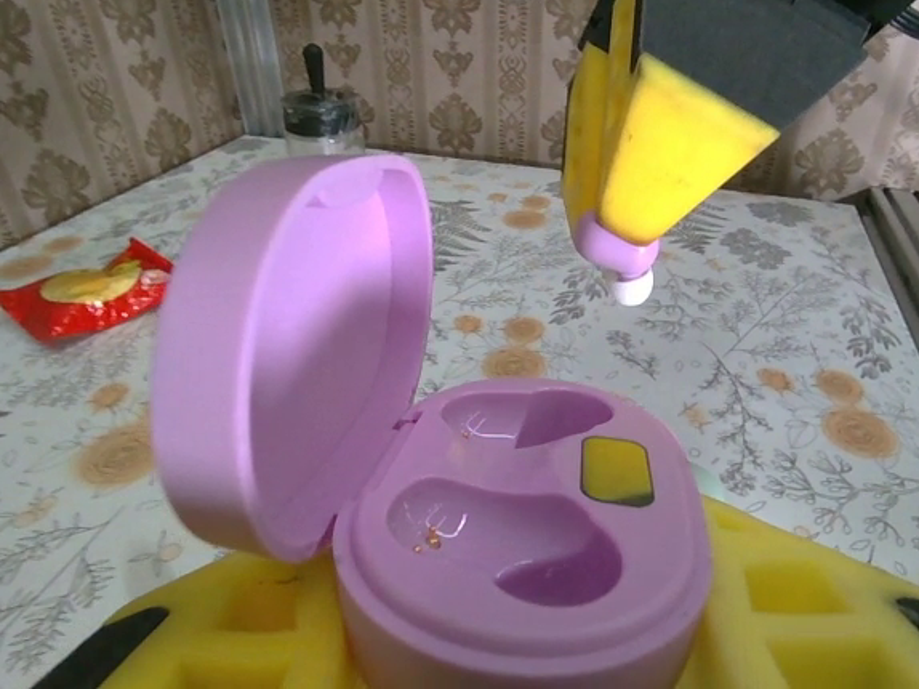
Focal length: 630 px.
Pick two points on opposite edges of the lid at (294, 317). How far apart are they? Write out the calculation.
Actual size ≈ 3.7 cm
Endpoints: (248, 550), (327, 155)
Size in pixels = √((327 - 248)² + (550 - 155)²) = 403 px
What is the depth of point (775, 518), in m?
0.299
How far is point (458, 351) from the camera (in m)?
0.407
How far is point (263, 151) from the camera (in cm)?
72.4
